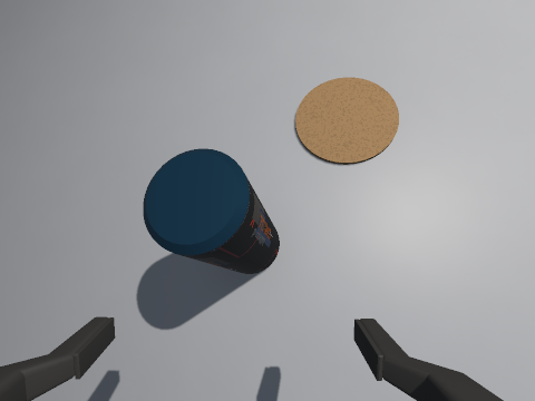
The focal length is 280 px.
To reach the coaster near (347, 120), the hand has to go right.
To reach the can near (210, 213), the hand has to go left.
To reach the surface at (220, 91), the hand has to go left.
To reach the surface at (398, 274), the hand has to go right.
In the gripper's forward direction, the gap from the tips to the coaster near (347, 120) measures 16.8 centimeters.
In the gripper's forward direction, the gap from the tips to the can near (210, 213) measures 1.3 centimeters.
